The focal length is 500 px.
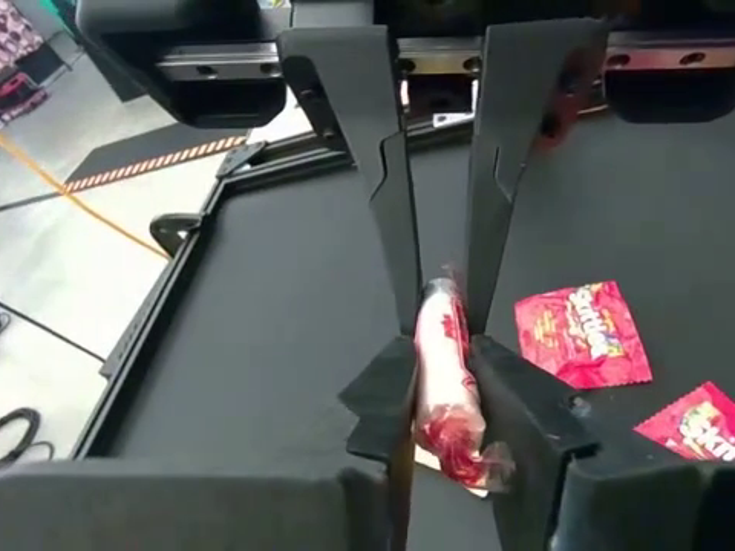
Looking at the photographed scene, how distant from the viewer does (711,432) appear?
10.19 inches

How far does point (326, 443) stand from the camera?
6.3 centimetres

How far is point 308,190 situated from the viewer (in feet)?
1.944

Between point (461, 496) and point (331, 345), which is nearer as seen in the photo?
point (461, 496)

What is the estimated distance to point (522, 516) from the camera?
0.073 m

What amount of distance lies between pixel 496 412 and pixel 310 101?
0.325 feet

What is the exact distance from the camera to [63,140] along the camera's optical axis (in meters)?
4.290

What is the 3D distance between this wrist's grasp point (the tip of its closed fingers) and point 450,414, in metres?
0.026

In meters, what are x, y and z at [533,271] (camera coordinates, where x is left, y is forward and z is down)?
(-0.132, 0.385, -0.003)

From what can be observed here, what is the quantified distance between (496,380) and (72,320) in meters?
2.609

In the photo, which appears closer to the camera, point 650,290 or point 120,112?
point 650,290

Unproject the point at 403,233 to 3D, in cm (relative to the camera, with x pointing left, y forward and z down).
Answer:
(-0.9, 12.4, -1.0)

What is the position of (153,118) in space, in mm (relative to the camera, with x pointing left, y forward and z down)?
(1583, 3801, -1169)

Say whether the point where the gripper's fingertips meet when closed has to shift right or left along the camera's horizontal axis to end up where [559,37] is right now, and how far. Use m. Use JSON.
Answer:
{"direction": "right", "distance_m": 0.027}

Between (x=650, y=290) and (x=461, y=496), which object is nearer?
(x=461, y=496)

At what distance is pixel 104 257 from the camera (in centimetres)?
260.2

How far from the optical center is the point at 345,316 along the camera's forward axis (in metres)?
0.436

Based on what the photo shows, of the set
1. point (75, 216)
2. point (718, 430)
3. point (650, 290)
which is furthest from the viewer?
point (75, 216)

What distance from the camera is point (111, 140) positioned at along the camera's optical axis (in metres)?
3.845

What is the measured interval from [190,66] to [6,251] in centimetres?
367.7

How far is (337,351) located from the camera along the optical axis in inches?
16.25

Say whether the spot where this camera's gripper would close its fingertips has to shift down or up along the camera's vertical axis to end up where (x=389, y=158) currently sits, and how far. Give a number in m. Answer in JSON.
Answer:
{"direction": "up", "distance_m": 0.050}

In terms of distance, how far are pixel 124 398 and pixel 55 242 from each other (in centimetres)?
296.2

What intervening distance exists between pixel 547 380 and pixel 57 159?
470.7 centimetres

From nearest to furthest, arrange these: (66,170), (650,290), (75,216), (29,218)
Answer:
(650,290)
(75,216)
(29,218)
(66,170)

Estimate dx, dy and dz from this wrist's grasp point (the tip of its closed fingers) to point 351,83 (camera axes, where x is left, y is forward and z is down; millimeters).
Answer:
(21, 14, -67)

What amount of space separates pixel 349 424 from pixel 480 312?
0.063m
